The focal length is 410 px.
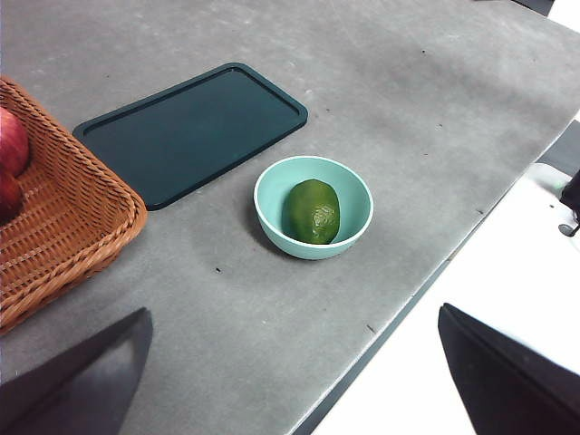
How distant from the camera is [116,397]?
0.102 m

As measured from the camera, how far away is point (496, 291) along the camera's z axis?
1.422 feet

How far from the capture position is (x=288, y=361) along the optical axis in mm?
361

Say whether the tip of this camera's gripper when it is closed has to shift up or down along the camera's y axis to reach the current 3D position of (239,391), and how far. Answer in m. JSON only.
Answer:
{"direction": "down", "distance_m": 0.114}

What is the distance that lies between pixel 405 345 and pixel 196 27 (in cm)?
59.5

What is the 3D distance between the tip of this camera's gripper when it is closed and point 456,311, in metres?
0.044

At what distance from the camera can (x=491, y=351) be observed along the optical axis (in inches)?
3.65

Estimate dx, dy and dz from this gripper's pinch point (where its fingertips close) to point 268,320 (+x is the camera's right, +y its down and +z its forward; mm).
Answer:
(-27, 66, 259)

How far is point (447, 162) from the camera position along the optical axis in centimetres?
55.0

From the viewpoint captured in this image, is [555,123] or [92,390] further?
[555,123]

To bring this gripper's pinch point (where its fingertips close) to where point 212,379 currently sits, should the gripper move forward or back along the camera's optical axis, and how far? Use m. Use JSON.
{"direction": "forward", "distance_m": 0.221}

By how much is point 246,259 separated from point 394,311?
157 millimetres

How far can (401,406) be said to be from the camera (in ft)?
1.152

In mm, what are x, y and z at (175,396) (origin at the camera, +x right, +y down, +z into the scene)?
(-98, 144, 333)

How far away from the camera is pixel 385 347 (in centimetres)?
38.2

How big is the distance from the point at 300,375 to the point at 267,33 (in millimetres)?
573

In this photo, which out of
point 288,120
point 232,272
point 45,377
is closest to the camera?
point 45,377

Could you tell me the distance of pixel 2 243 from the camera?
387mm

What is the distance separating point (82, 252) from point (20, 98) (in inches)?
8.74

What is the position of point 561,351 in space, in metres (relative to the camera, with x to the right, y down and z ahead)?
(0.256, 0.129, 0.400)

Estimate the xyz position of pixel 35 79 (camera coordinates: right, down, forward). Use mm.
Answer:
(-353, -188, 558)

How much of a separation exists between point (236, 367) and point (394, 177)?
0.302 m

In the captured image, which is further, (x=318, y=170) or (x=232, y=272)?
(x=318, y=170)

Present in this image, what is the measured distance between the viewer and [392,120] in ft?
1.948

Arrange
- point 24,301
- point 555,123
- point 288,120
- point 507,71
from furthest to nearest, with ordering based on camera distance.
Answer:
1. point 507,71
2. point 555,123
3. point 288,120
4. point 24,301

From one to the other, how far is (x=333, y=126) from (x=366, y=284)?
24.7 cm

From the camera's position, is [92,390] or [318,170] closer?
[92,390]
